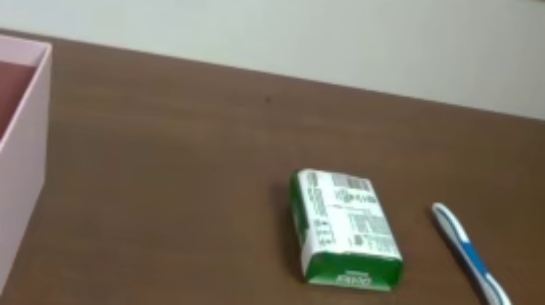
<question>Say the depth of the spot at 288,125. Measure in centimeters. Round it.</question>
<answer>The spot at 288,125 sits about 56 centimeters away.</answer>
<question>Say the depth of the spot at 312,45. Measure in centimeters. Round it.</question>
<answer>The spot at 312,45 sits about 64 centimeters away.</answer>
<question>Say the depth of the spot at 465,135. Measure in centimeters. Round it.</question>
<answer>The spot at 465,135 sits about 63 centimeters away.</answer>
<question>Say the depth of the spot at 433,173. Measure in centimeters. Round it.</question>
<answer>The spot at 433,173 sits about 54 centimeters away.</answer>
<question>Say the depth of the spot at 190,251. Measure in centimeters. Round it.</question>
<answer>The spot at 190,251 sits about 39 centimeters away.</answer>
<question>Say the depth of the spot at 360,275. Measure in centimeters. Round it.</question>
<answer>The spot at 360,275 sits about 38 centimeters away.</answer>
